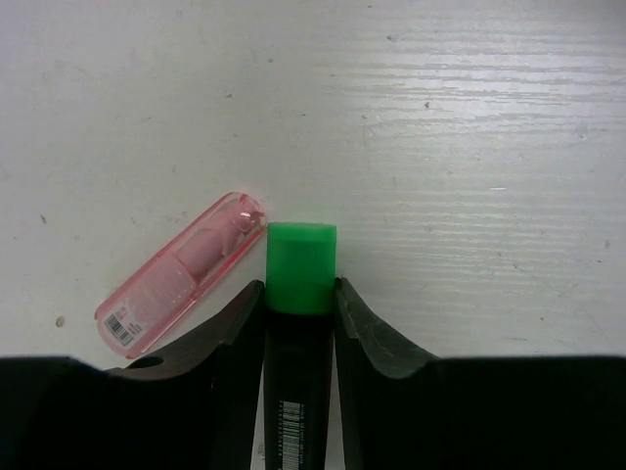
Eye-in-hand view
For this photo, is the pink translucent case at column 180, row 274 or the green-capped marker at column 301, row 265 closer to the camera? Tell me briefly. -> The green-capped marker is closer to the camera.
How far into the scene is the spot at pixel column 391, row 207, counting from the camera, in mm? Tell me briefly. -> Its depth is about 144 millimeters.
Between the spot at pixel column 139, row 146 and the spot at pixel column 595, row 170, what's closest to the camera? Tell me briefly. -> Pretty sure it's the spot at pixel column 595, row 170.
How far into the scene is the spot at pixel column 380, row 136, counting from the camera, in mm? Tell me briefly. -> Roughly 142 millimeters.
